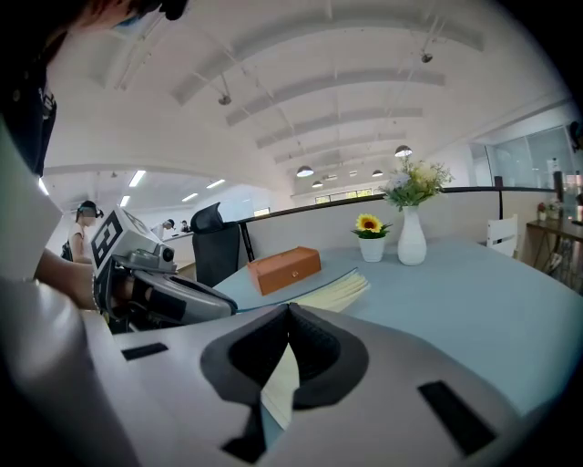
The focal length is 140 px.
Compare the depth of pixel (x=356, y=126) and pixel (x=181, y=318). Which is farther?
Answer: That's pixel (x=356, y=126).
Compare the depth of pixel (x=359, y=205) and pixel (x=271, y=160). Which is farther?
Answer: That's pixel (x=271, y=160).
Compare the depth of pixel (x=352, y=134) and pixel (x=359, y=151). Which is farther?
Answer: That's pixel (x=359, y=151).
